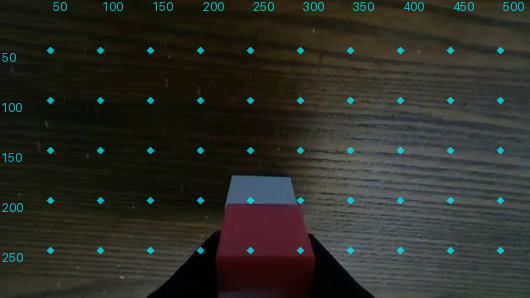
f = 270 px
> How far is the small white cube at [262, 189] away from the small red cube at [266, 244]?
0.032 m
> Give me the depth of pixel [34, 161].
0.115 m
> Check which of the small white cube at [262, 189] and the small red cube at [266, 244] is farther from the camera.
the small white cube
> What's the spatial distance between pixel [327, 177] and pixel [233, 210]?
0.050 m
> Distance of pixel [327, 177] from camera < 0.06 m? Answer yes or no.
no
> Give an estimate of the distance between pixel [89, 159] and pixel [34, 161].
0.024 m
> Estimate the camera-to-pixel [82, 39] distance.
0.101 m
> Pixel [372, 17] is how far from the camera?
0.100 m
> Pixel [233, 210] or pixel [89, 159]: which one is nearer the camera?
pixel [233, 210]
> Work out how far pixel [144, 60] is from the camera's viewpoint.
0.104 m
